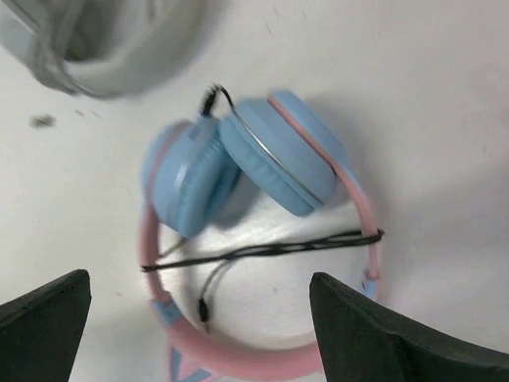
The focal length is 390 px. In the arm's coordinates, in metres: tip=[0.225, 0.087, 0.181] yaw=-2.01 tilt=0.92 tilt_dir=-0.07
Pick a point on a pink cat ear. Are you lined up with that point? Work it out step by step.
Pink cat ear: pixel (188, 376)
Going straight down, the gripper lands at: (299, 251)
Error right in the picture ≈ -0.079 m
Error up in the picture ≈ -0.101 m
Picture right, in the arm's axes = (cos(yaw), sin(yaw)) = (cos(-2.01), sin(-2.01)) = (-0.425, -0.905)
Picture up, in the arm's axes = (-sin(yaw), cos(yaw)) = (0.905, -0.425)
Move = error right × picture right + error up × picture up = -0.079 × (-0.425, -0.905) + (-0.101) × (0.905, -0.425) = (-0.058, 0.114) m
Target = tip + move = (0.225, 0.087) + (-0.058, 0.114) = (0.167, 0.201) m
Length of the move = √((-0.058)² + 0.114²) = 0.128 m
Lined up (within 0.02 m)? 0.128 ≥ 0.02, so no
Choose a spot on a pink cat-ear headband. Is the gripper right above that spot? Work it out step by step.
Pink cat-ear headband: pixel (273, 139)
Going straight down, the gripper lands at: (299, 251)
Error right in the picture ≈ 0.004 m
Error up in the picture ≈ 0.070 m
Picture right, in the arm's axes = (cos(yaw), sin(yaw)) = (cos(-2.01), sin(-2.01)) = (-0.425, -0.905)
Picture up, in the arm's axes = (-sin(yaw), cos(yaw)) = (0.905, -0.425)
Move = error right × picture right + error up × picture up = 0.004 × (-0.425, -0.905) + 0.070 × (0.905, -0.425) = (0.062, -0.033) m
Target = tip + move = (0.225, 0.087) + (0.062, -0.033) = (0.287, 0.054) m
Length of the move = √(0.062² + (-0.033)²) = 0.070 m
Lined up (within 0.02 m)? 0.070 ≥ 0.02, so no
